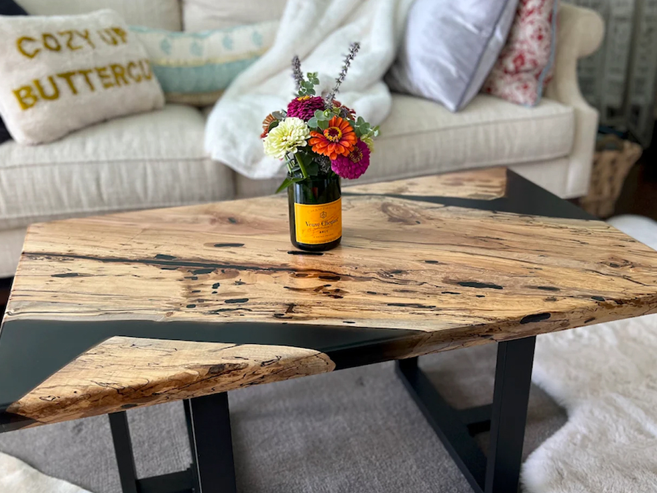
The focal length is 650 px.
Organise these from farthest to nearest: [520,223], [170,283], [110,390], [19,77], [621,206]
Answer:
[621,206], [19,77], [520,223], [170,283], [110,390]

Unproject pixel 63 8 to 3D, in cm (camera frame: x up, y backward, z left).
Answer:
(76, -205, 84)

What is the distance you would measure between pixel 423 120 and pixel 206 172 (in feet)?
2.13

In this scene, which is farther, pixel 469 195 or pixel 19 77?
pixel 19 77

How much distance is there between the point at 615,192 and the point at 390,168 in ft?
3.20

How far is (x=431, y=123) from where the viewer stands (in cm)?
190

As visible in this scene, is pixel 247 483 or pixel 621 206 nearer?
pixel 247 483

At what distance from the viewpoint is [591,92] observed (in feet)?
10.1

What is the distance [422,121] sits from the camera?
6.22ft

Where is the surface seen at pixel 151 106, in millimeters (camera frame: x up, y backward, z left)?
(422, -1946, 534)

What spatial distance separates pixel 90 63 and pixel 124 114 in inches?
6.5

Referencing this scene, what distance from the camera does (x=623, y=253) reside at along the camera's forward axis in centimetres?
108

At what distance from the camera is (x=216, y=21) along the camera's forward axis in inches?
86.1

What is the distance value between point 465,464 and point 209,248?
0.63 meters

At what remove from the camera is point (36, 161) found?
165cm

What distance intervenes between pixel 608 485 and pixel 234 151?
1.15 metres

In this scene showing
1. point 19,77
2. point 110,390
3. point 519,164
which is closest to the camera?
point 110,390

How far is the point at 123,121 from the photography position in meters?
1.84

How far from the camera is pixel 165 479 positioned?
1215 millimetres

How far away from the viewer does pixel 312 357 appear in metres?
0.82

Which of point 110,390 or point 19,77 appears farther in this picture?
point 19,77

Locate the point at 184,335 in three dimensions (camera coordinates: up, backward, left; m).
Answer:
(-0.12, -0.86, 0.19)

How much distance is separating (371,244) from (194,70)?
1.20 meters
